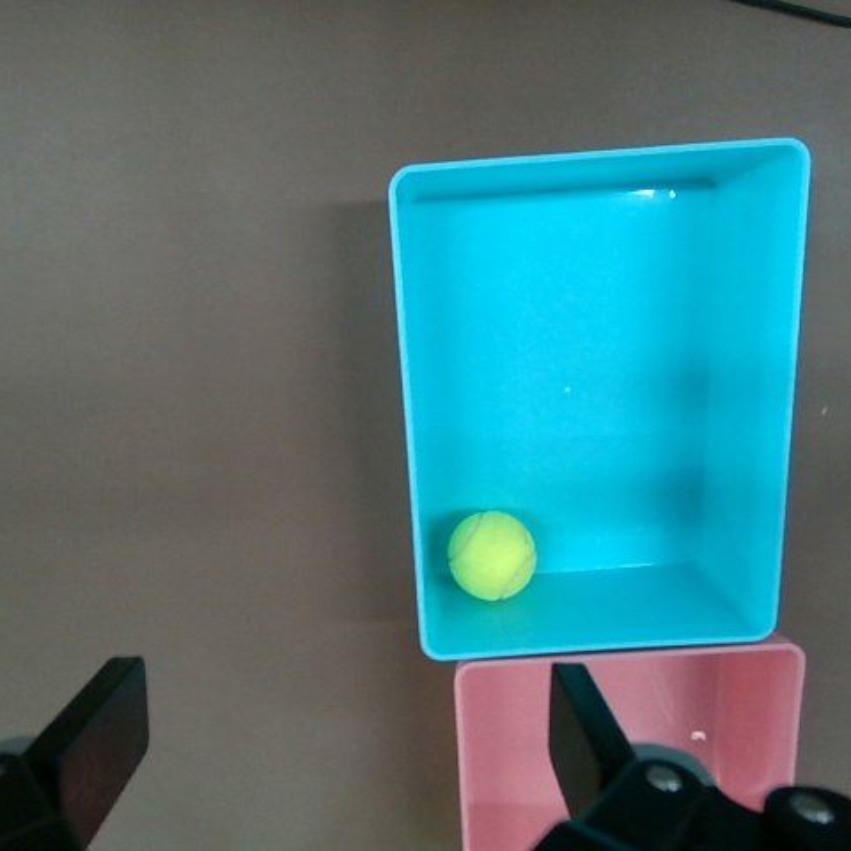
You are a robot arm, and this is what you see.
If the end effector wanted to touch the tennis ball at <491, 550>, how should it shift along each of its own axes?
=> 80mm right, 66mm down, 325mm forward
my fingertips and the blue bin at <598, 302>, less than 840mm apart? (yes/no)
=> yes
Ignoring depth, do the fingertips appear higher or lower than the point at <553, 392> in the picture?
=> lower
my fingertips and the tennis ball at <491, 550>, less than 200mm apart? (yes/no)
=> no
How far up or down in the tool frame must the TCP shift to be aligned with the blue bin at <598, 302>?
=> 112mm up
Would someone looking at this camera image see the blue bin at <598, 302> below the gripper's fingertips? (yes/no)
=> no
